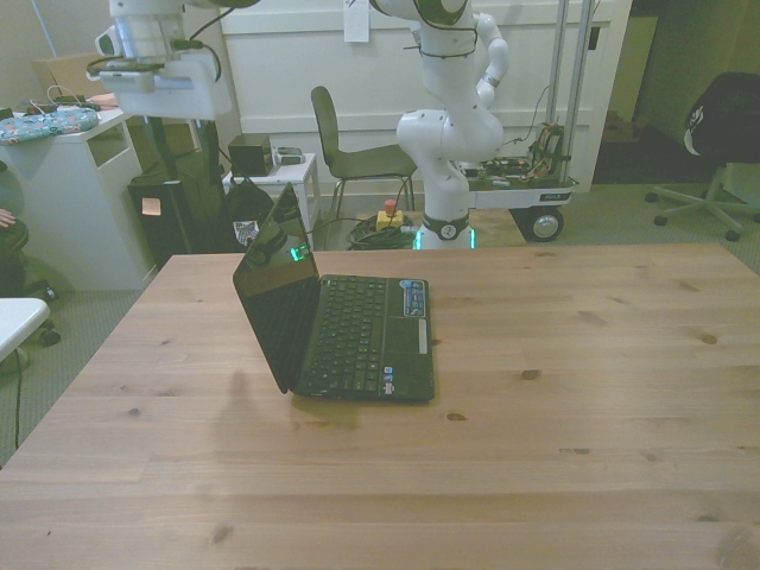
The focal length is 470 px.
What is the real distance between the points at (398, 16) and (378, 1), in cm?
4.8
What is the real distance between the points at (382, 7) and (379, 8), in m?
0.02
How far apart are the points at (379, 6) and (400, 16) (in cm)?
5.4
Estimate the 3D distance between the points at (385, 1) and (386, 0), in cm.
0.6
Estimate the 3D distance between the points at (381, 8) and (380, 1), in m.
0.02
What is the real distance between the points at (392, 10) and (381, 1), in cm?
2.8
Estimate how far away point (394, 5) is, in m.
0.84
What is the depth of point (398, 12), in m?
0.85
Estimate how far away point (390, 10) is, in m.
0.86
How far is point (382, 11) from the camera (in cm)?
89.1
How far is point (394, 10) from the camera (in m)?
0.85
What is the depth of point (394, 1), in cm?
83.5
